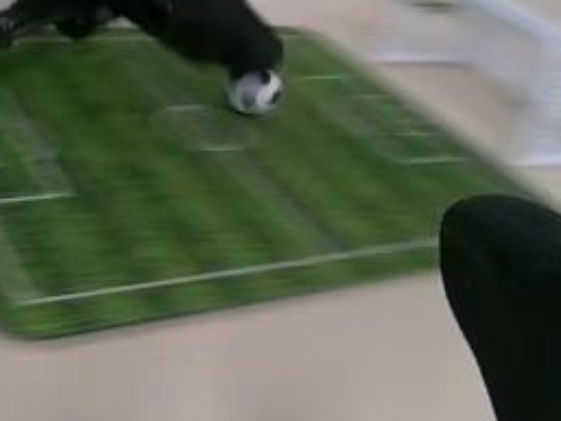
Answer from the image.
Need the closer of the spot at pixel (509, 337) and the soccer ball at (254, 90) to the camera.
The spot at pixel (509, 337).
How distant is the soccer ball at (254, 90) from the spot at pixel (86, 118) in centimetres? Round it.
7 cm.
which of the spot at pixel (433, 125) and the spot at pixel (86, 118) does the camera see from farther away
The spot at pixel (433, 125).
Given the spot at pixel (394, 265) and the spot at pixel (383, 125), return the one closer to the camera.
The spot at pixel (394, 265).
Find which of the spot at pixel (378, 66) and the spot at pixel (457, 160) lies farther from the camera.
The spot at pixel (378, 66).
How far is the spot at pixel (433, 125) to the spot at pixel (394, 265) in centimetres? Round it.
13 cm.
